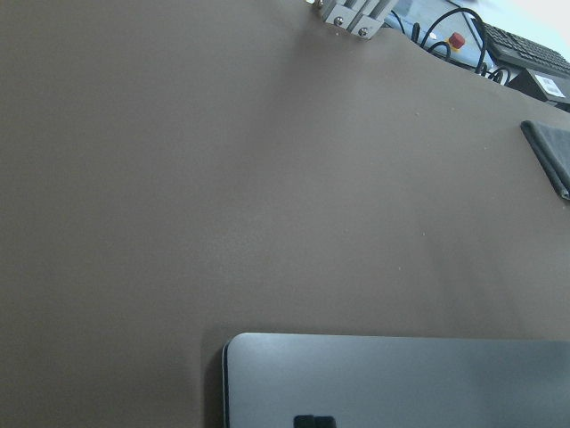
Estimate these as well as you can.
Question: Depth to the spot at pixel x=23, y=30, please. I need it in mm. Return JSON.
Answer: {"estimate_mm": 247}

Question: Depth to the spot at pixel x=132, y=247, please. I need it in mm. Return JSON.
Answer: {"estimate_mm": 215}

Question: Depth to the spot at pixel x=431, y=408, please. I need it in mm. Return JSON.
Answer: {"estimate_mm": 246}

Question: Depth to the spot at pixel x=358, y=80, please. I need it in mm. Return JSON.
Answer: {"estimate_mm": 406}

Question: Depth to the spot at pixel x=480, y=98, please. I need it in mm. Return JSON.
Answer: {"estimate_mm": 532}

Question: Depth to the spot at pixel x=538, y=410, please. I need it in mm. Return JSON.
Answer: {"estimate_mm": 288}

